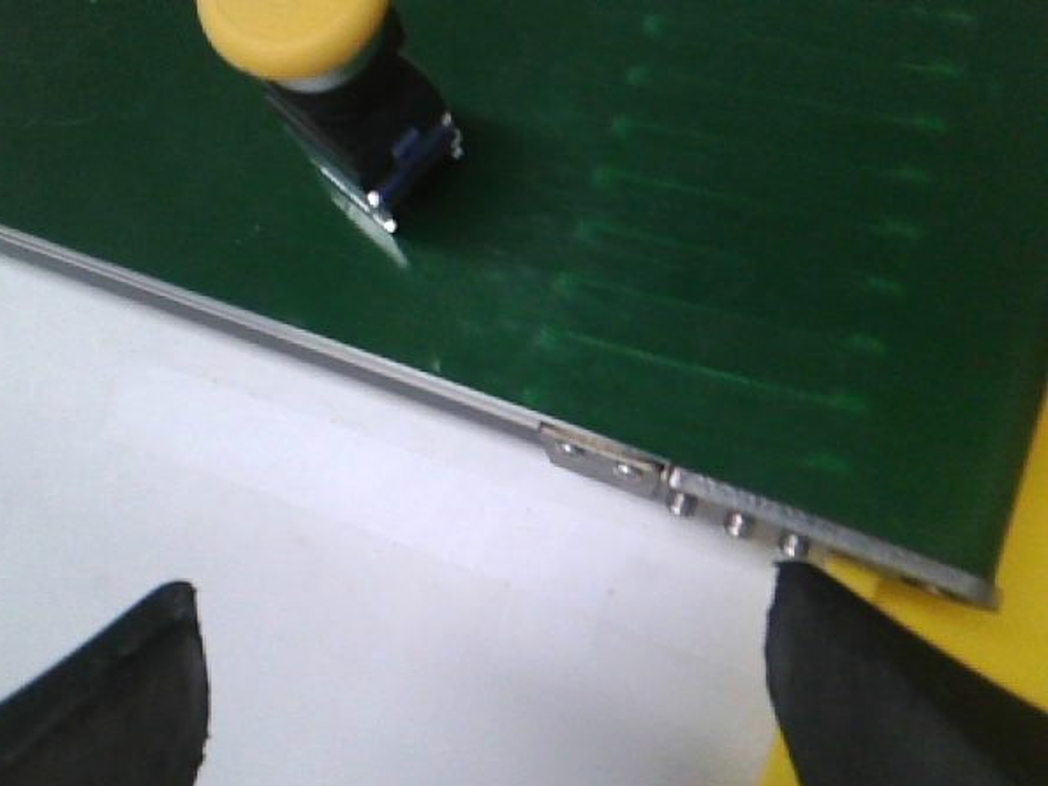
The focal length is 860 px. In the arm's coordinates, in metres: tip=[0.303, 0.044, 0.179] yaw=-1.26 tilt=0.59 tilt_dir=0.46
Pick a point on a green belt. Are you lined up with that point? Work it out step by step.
Green belt: at (714, 228)
Going straight down, the gripper lands at: (549, 618)
Offset right in the picture ~ 0.048 m
Offset up in the picture ~ 0.097 m
Picture right, in the arm's axes = (cos(yaw), sin(yaw)) = (cos(-1.26), sin(-1.26)) = (0.306, -0.952)
Picture up, in the arm's axes = (-sin(yaw), cos(yaw)) = (0.952, 0.306)
Move = offset right * picture right + offset up * picture up = 0.048 * (0.306, -0.952) + 0.097 * (0.952, 0.306) = (0.107, -0.016) m
Target = tip + move = (0.303, 0.044) + (0.107, -0.016) = (0.410, 0.028) m
Distance to move = sqrt(0.107**2 + (-0.016)**2) = 0.108 m
Lined up (within 0.02 m)? 0.108 >= 0.02, so no
